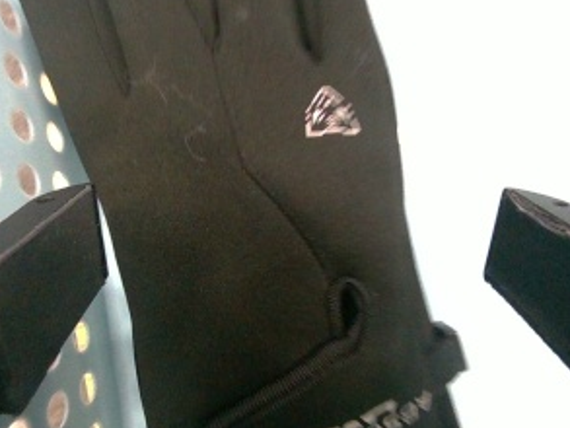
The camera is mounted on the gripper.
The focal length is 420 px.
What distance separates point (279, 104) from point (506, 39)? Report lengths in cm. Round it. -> Looks like 9 cm.
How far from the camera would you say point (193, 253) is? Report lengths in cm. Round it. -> It's about 10 cm away.
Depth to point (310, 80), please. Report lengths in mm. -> Approximately 108 mm.
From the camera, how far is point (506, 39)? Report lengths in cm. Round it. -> Looks like 14 cm.
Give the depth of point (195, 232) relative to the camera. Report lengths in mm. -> It's 102 mm away.
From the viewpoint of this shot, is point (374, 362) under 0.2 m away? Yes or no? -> yes
